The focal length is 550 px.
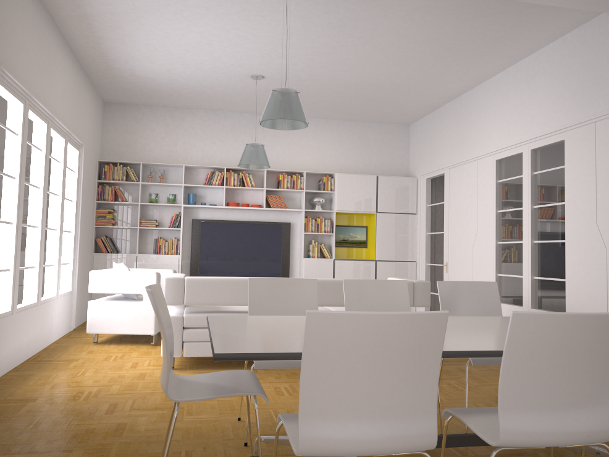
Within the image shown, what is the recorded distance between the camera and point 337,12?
5406mm

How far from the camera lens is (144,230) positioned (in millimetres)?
8978

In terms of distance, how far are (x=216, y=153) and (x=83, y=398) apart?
5883mm

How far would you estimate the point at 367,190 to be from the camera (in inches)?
372

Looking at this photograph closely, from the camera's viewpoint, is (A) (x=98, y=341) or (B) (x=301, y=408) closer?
(B) (x=301, y=408)

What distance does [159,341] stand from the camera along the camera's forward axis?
6634 mm

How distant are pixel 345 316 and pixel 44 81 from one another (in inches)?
198

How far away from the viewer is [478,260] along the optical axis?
24.5 feet

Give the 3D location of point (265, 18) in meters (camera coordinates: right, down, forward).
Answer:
(-0.41, -2.16, 5.61)

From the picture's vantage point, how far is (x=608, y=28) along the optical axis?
5.20 m

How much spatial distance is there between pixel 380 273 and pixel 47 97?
5888 mm

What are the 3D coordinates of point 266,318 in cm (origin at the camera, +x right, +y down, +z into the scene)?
(-22, 52, 317)

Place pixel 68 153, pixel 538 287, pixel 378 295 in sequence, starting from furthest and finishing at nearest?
pixel 68 153 → pixel 538 287 → pixel 378 295

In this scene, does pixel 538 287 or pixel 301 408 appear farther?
pixel 538 287

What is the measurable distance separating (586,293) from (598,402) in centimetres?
388

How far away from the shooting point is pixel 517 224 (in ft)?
21.9

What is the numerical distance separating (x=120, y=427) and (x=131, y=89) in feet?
19.9

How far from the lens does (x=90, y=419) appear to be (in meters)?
3.55

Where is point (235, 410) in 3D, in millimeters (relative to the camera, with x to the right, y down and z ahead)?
(-483, 1263, 3839)

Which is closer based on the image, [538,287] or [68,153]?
[538,287]

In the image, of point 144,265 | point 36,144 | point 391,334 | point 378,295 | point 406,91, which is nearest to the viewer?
point 391,334

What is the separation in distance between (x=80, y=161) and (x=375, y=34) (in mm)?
4223

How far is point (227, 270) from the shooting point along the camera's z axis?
360 inches
